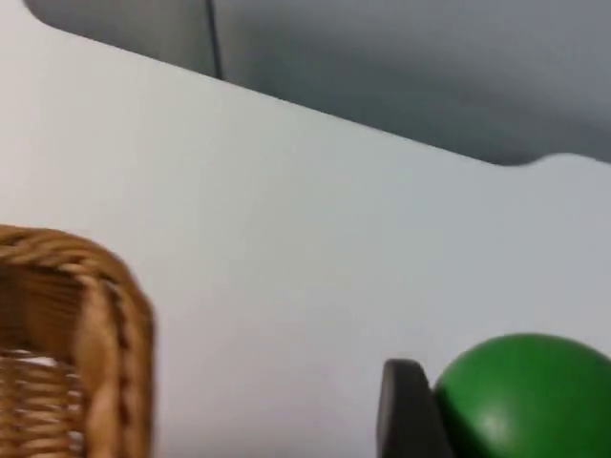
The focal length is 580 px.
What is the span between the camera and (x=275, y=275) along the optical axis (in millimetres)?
350

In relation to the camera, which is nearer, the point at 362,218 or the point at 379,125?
the point at 362,218

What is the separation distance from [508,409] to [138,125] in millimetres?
331

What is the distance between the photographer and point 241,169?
0.376 metres

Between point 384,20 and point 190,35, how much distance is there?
156 millimetres

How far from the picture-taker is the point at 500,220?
1.249 feet

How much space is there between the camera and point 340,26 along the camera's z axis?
408 millimetres

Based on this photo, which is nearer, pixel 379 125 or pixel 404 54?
pixel 404 54

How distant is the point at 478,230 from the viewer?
1.235 feet

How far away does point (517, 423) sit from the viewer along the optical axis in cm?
10.1

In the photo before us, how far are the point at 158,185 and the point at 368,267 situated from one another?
0.463 ft

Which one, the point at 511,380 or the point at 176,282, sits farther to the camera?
the point at 176,282

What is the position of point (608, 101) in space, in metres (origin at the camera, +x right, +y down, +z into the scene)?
(0.205, -0.097, 0.396)

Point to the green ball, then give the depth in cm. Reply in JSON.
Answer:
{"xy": [525, 395], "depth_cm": 10.3}

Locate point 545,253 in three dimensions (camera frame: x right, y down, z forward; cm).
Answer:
(15.4, 0.5, 37.4)

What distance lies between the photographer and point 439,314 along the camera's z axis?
35.1cm

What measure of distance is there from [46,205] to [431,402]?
31.4 cm

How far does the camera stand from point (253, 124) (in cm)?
39.1
